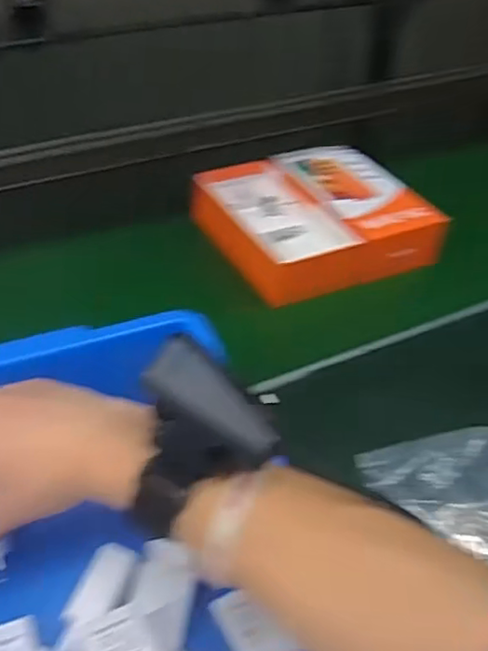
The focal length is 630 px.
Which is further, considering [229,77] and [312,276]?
[229,77]

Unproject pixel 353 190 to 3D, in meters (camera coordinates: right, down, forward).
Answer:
(0.116, -0.145, 0.689)

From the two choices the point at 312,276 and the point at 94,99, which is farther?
the point at 94,99

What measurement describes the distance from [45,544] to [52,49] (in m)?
0.945

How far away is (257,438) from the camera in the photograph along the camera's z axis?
10.87 inches

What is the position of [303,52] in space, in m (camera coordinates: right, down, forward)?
(0.128, -0.604, 1.412)

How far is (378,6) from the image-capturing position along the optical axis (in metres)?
1.499

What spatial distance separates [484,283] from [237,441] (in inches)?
28.11

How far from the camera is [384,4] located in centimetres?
149.1

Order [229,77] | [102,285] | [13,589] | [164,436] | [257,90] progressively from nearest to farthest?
[164,436] → [13,589] → [102,285] → [229,77] → [257,90]

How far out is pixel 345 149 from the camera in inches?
29.43

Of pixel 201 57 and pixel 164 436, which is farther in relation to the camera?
pixel 201 57

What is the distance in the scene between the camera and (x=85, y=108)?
1.144 metres

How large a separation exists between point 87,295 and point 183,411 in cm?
33.1

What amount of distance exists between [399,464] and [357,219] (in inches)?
11.18

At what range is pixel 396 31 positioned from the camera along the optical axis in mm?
1500

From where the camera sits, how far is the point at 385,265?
653mm

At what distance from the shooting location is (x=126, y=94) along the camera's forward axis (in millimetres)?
1158

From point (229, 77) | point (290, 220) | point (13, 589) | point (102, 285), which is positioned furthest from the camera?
point (229, 77)

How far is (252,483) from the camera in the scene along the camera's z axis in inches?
11.58

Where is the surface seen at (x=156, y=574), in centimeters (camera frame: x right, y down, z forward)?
(-5.3, 15.0, 37.8)

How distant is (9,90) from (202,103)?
0.359m

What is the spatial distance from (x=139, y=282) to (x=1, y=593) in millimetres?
298
